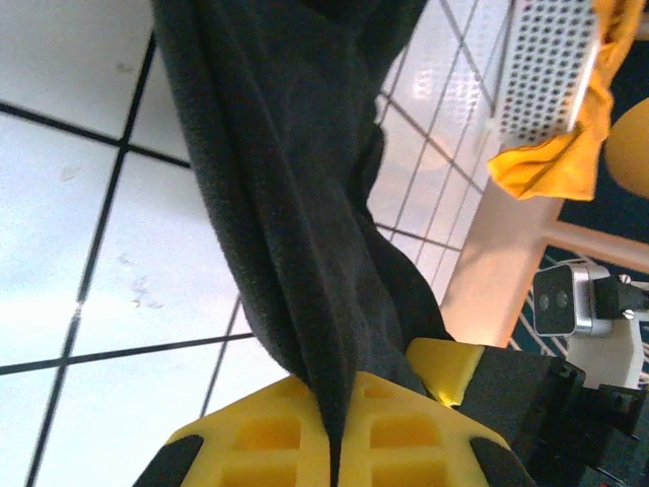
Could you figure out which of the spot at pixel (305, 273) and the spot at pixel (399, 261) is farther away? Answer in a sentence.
I think the spot at pixel (399, 261).

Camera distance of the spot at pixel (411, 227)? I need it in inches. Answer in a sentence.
It's about 17.9 in away.

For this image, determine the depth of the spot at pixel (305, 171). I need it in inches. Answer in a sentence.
The camera is 8.9 in from the spot at pixel (305, 171).

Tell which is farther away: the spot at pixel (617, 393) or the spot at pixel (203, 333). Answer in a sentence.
My answer is the spot at pixel (203, 333).

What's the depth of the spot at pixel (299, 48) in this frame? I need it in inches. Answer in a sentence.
Its depth is about 8.3 in.

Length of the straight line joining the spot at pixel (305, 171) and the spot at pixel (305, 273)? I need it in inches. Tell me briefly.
Best guess: 6.2 in.

